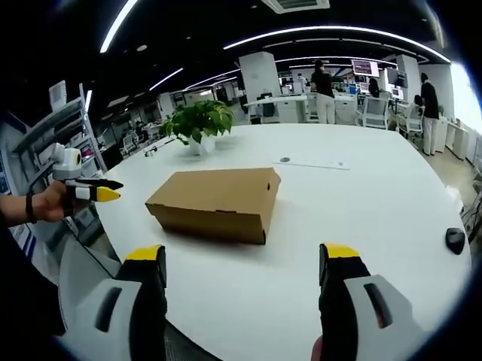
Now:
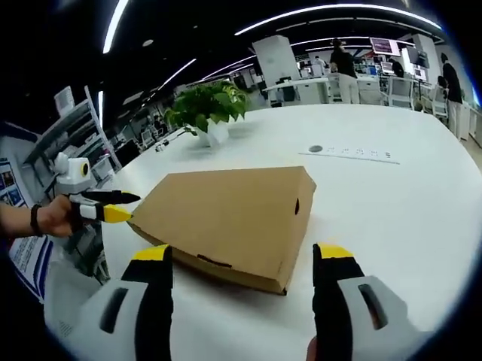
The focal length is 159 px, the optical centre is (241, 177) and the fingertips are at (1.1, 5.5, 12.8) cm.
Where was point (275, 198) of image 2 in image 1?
[252, 184]
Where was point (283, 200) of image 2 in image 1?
[258, 184]
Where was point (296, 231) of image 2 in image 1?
[268, 200]
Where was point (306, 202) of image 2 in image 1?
[274, 187]
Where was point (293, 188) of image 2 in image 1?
[265, 178]
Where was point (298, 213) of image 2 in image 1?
[269, 190]
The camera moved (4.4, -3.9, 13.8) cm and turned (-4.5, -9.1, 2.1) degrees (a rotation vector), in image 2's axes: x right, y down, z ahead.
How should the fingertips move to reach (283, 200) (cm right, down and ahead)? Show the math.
In image 1: (258, 184)
Lens distortion: small
Corrected for the turn = (258, 184) rotated by (4.5, 9.1, -2.1) degrees = (284, 170)
Parallax in y = 170 - 200 = -30 px
Pixels from centre = 170 - 177 = -7 px
Depth = (focal length * move down - pixels from centre * move ahead) / parallax = (159 * (-3.9) - (-7) * 13.8) / (-30) = (-620.1 - (-96.6)) / (-30) = -523.5 / (-30) = 17.4 cm
Right of the camera = (x - centre x) * depth / focal length = (283 - 241) * 17.4 / 159 = 4.6 cm
Down from the camera = (y - centre y) * depth / focal length = (200 - 177) * 17.4 / 159 = 2.5 cm
From the fingertips = (right, down, depth) - fingertips = (4.6, 2.5, 17.4) - (1.1, 5.5, 12.8) = (3.5, -3.0, 4.6) cm
Would closing now pinch that exact spot? no
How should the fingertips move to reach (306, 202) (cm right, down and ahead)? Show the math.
In image 1: (274, 187)
Lens distortion: small
Corrected for the turn = (274, 187) rotated by (4.5, 9.1, -2.1) degrees = (302, 173)
Parallax in y = 173 - 202 = -29 px
Pixels from centre = 173 - 177 = -4 px
Depth = (focal length * move down - pixels from centre * move ahead) / parallax = (159 * (-3.9) - (-4) * 13.8) / (-29) = (-620.1 - (-55.2)) / (-29) = -564.9 / (-29) = 19.5 cm
Right of the camera ~ 8.6 cm
Down from the camera ~ 3.3 cm
From the fingertips = (right, down, depth) - fingertips = (8.6, 3.3, 19.5) - (1.1, 5.5, 12.8) = (7.5, -2.2, 6.7) cm
Would closing now pinch that exact spot? no
